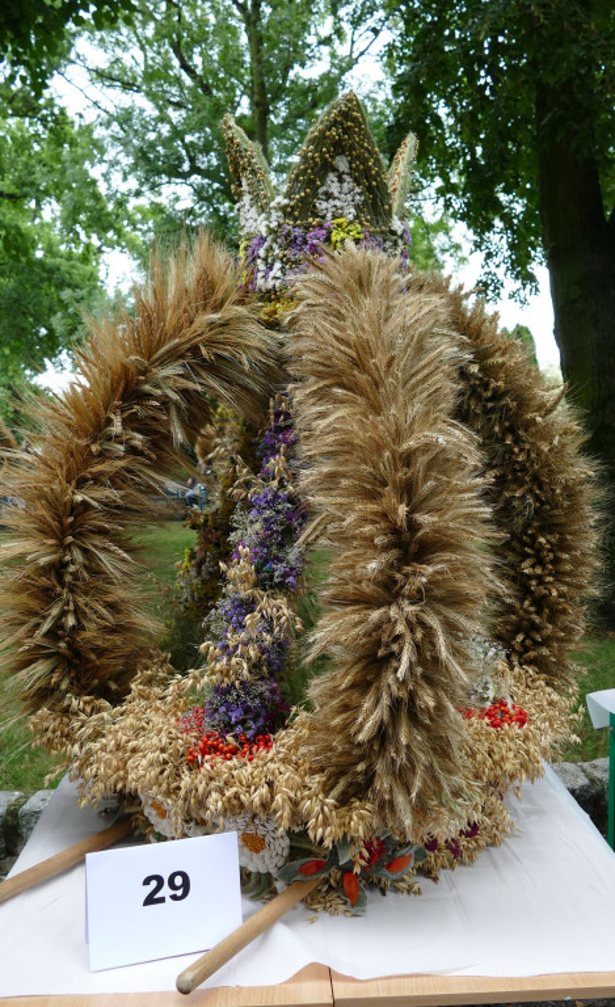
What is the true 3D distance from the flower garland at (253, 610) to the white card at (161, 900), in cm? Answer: 42.9 centimeters.
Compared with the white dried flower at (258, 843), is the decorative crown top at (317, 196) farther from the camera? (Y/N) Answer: Y.
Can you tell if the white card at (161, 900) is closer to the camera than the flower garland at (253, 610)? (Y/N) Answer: Y.
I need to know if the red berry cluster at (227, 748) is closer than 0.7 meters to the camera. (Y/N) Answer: N.
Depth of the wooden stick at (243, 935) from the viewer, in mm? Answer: 1228 millimeters.
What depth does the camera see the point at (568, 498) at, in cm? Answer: 163.4 centimeters.
